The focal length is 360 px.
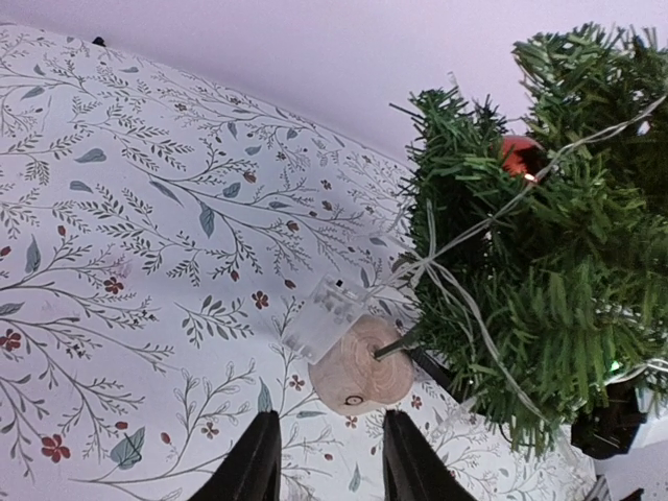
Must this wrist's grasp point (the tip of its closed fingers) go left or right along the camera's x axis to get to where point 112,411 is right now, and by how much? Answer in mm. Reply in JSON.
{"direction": "left", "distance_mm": 143}

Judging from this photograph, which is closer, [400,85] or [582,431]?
[582,431]

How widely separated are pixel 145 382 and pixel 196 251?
0.12m

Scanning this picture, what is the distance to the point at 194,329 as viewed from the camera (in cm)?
25.6

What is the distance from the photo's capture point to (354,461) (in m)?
0.27

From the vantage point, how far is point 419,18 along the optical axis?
44.2cm

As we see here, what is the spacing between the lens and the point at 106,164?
28.1cm

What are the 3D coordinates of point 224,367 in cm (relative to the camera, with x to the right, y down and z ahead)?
(-8.1, 9.3, 25.3)

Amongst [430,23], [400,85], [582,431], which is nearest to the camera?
[582,431]

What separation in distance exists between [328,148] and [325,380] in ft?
1.17

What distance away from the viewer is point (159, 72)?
1.293ft

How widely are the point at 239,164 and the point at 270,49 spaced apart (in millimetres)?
198

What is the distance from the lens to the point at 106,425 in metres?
0.18

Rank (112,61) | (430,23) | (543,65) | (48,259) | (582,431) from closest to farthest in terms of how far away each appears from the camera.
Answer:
(543,65), (48,259), (582,431), (112,61), (430,23)

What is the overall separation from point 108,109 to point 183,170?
0.12m

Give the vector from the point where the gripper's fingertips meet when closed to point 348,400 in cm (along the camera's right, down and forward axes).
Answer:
(1.4, 7.3, 17.6)

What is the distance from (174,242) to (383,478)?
280mm

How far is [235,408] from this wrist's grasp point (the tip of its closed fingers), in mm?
177

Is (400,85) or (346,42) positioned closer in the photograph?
(346,42)

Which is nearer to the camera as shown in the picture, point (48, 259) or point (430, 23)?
point (48, 259)

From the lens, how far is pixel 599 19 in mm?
438

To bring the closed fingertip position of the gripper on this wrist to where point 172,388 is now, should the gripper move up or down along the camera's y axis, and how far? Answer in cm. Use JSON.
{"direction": "down", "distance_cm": 4.9}

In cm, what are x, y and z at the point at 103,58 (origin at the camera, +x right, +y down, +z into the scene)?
(-28.8, -23.7, 34.5)

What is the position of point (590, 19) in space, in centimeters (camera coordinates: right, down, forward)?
(47.5, -41.5, 43.9)

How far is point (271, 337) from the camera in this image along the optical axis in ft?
0.96

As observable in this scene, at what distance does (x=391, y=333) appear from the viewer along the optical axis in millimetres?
303

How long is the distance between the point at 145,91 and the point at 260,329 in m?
0.31
